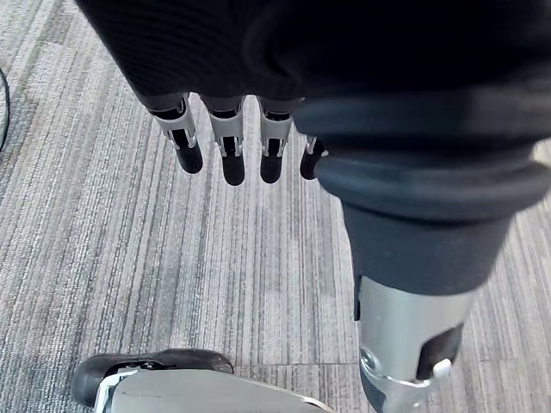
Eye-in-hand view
Measured from the camera, the closer of the spot at pixel [520, 22] and the spot at pixel [477, 360] is the spot at pixel [520, 22].
Comparing the spot at pixel [486, 287] and the spot at pixel [379, 357], the smaller distance from the camera belongs to the spot at pixel [379, 357].
The z-distance from the camera to the spot at pixel [462, 286] is six centimetres.
The distance from the camera to the spot at pixel [303, 126] is seven centimetres.
Between the spot at pixel [486, 287] and the spot at pixel [477, 360], the distance is fourteen centimetres.
Along the camera's viewing axis, the spot at pixel [393, 331] is seven centimetres out.
